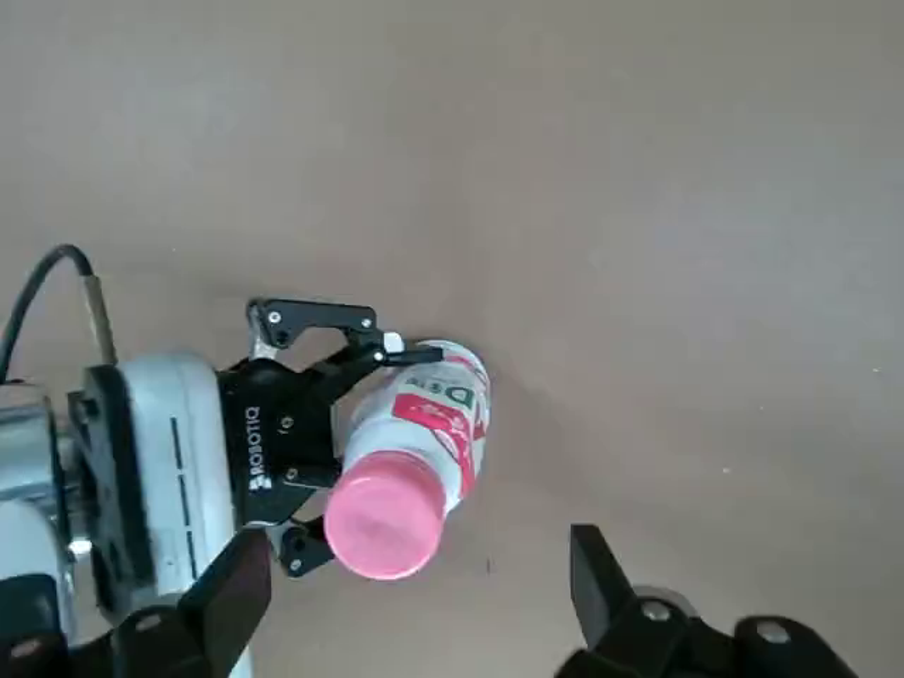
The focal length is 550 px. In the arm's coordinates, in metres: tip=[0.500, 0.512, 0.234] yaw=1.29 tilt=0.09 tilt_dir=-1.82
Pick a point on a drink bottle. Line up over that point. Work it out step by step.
Drink bottle: pixel (424, 439)
Spot straight below the gripper: (434, 499)
Error right in the image ≈ -0.007 m
Error up in the image ≈ 0.011 m
Image right, in the arm's axes = (cos(yaw), sin(yaw)) = (cos(1.29), sin(1.29)) = (0.277, 0.961)
Image up, in the arm's axes = (-sin(yaw), cos(yaw)) = (-0.961, 0.277)
Move = error right × image right + error up × image up = -0.007 × (0.277, 0.961) + 0.011 × (-0.961, 0.277) = (-0.013, -0.004) m
New position = tip + move = (0.500, 0.512) + (-0.013, -0.004) = (0.487, 0.508) m
Distance to move = √((-0.013)² + (-0.004)²) = 0.014 m
Lined up before moving (within 0.02 m)? 0.014 < 0.02, so yes
